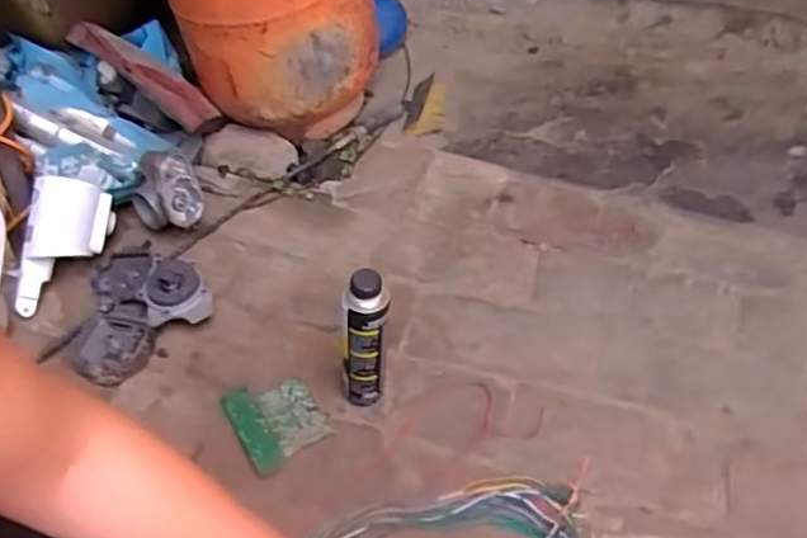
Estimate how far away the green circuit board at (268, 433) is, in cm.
91.2
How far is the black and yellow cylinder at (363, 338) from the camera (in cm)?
84.0
